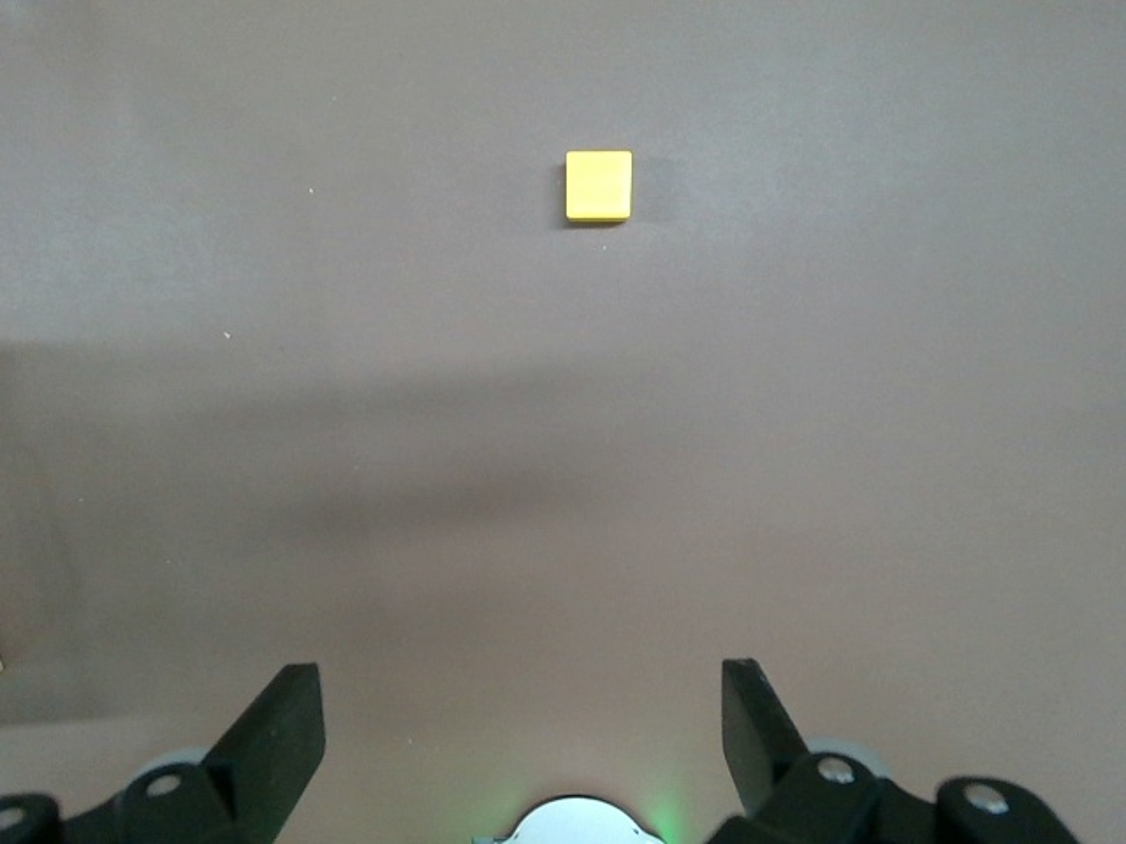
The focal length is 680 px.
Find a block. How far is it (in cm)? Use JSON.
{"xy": [599, 185], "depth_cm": 53.1}
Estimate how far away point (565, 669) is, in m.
0.673
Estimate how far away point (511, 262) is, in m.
0.585
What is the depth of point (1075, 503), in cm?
61.0
